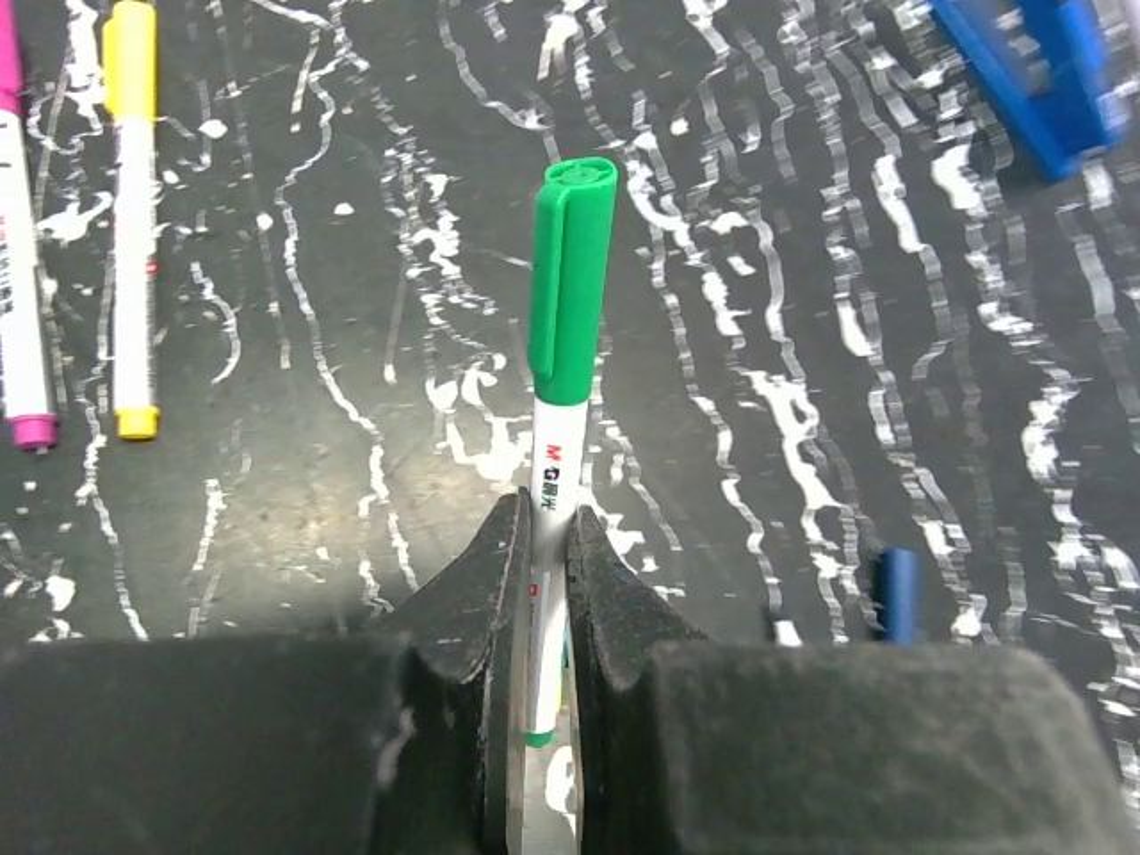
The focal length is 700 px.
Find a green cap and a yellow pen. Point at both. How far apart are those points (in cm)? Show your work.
Green cap: pixel (579, 187), depth ≈ 10.9 cm
Yellow pen: pixel (132, 27), depth ≈ 21.9 cm
Difference across the image ≈ 16.5 cm
Depth difference = 21.9 - 10.9 = 11.0 cm
Total distance = √(difference across the image² + depth difference²) = √(16.5² + 11.0²) = 19.8 cm
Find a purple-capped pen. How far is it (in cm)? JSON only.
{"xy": [29, 414], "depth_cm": 18.8}
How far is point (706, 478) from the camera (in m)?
0.274
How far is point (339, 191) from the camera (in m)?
0.244
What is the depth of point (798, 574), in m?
0.280
